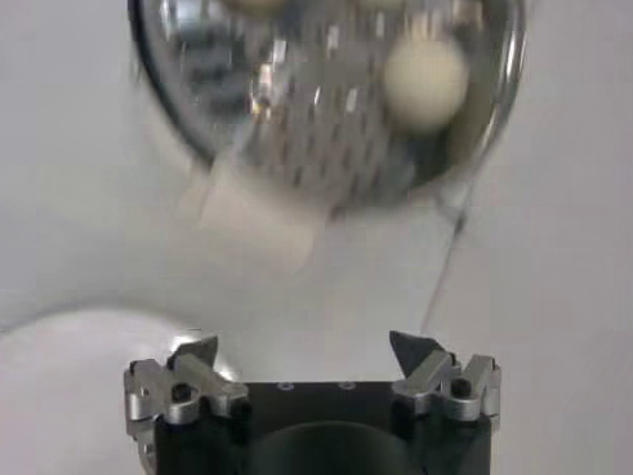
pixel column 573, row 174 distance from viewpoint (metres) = 0.695
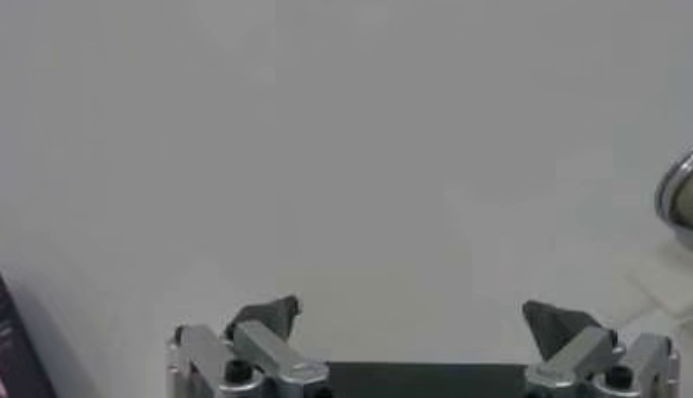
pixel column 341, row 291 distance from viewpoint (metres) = 0.752
